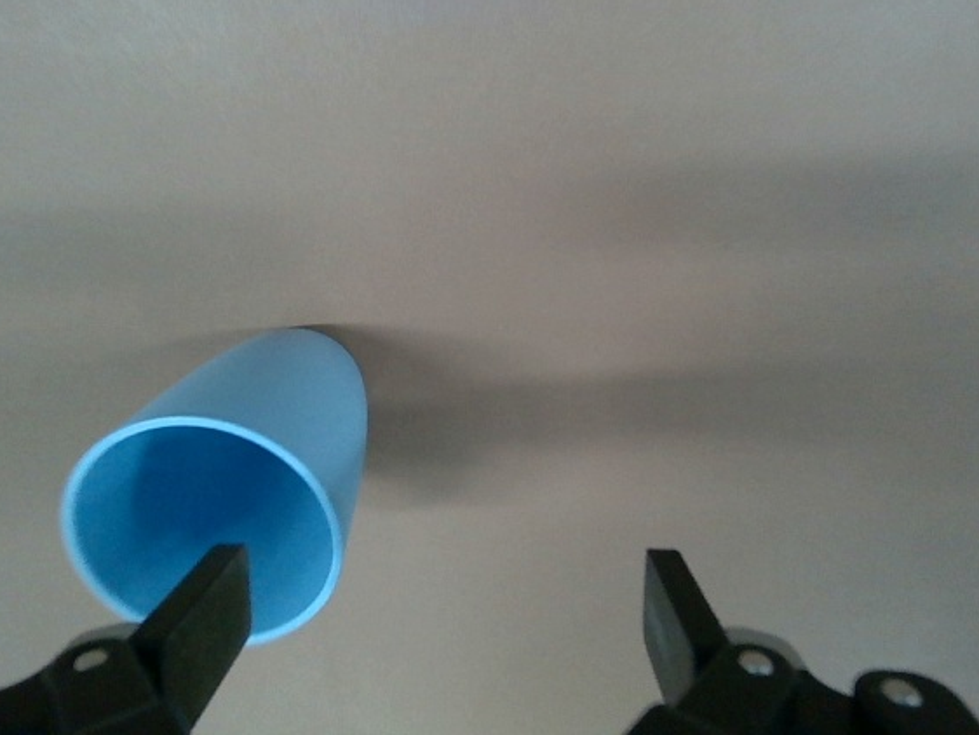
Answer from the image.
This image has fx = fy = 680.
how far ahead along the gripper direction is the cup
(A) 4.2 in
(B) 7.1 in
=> A
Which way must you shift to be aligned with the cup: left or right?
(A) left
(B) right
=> A
